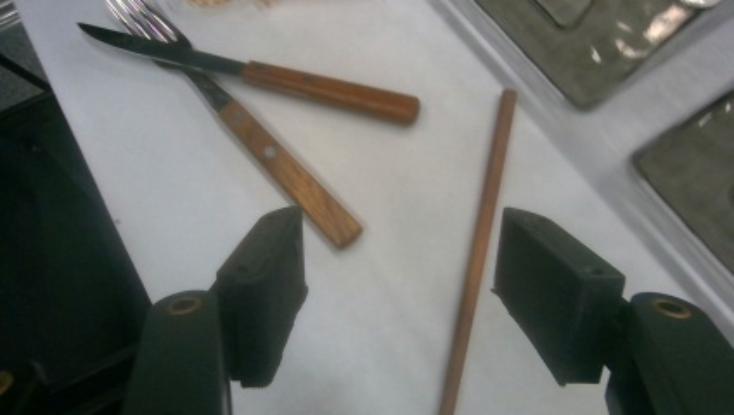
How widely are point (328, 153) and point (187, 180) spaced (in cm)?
7.5

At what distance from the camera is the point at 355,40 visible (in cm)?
22.3

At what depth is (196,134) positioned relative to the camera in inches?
8.10

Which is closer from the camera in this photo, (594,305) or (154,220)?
(594,305)

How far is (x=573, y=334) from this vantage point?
70mm

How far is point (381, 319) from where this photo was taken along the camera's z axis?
0.179 metres

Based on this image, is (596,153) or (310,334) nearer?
(310,334)

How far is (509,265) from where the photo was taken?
3.70 inches

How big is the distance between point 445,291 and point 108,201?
0.179m

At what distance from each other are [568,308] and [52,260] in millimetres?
258

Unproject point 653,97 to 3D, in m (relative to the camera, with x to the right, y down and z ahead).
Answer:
(0.162, -0.062, 0.211)

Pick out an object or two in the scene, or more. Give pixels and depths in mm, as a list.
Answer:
- wooden-handled fork (260, 151): 191 mm
- wooden-handled knife (260, 78): 203 mm

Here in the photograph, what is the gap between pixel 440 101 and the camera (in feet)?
0.693

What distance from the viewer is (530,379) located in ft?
0.563

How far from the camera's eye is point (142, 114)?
20.9 cm

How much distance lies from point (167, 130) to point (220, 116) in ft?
0.115

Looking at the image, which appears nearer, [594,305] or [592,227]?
[594,305]

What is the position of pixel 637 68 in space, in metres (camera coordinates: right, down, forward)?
(0.125, -0.064, 0.172)
